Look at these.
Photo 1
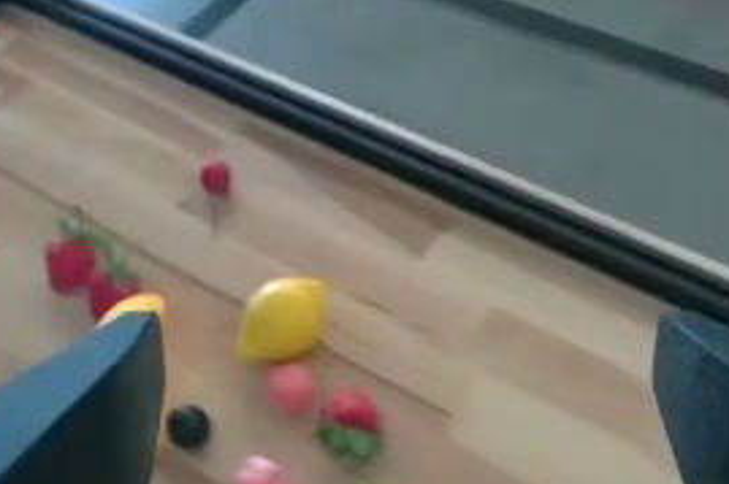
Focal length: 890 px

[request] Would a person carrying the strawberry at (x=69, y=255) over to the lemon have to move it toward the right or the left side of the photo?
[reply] Right.
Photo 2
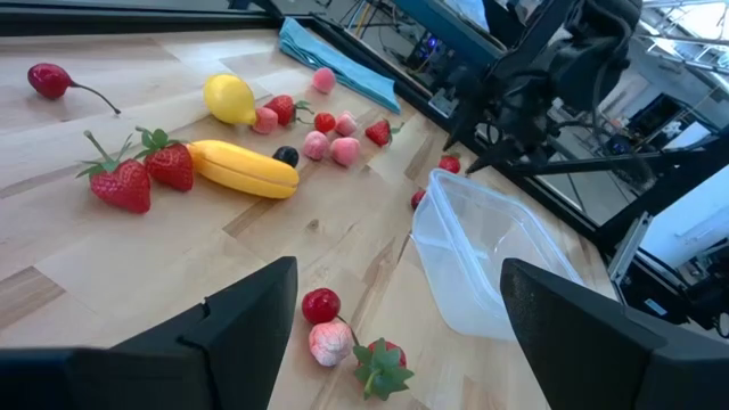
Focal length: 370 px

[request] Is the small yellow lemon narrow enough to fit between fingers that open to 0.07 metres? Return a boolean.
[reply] True
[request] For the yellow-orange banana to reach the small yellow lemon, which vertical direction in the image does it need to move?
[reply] Up.
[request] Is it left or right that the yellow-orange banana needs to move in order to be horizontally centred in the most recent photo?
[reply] Right.
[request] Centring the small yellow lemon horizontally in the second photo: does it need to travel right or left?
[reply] Right.
